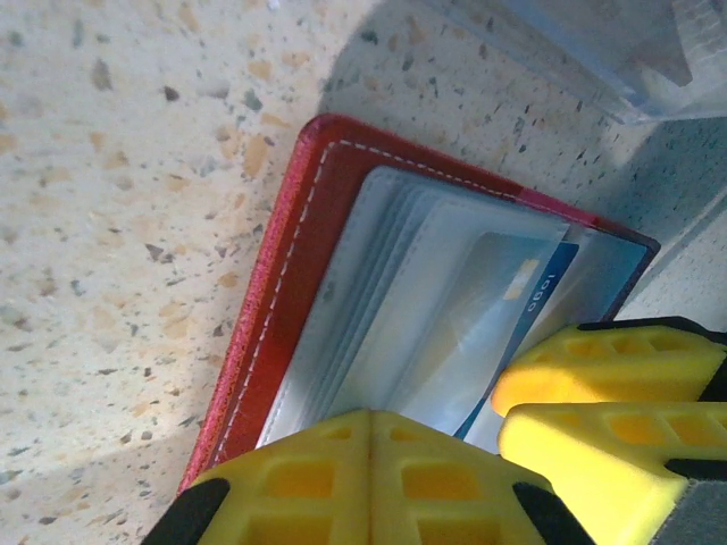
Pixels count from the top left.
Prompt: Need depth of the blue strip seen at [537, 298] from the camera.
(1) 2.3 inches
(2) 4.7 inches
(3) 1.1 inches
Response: (2) 4.7 inches

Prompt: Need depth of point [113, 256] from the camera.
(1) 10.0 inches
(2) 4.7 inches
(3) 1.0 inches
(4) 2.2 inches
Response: (4) 2.2 inches

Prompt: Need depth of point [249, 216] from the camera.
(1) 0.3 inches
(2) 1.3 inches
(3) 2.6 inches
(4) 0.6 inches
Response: (3) 2.6 inches

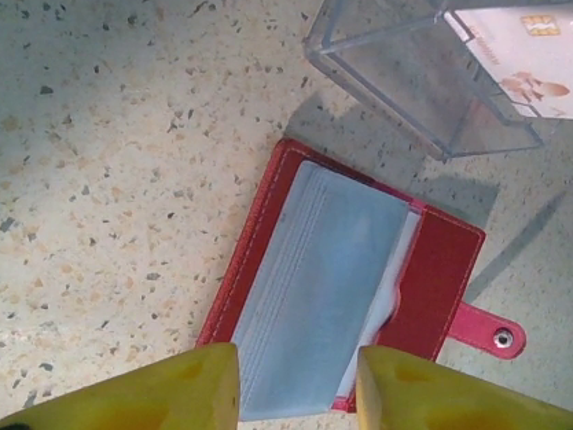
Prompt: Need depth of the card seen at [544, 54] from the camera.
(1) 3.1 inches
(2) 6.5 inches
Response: (2) 6.5 inches

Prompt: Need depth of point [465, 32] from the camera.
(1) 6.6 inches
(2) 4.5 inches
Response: (1) 6.6 inches

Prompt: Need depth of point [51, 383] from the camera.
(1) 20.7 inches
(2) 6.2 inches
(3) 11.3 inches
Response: (2) 6.2 inches

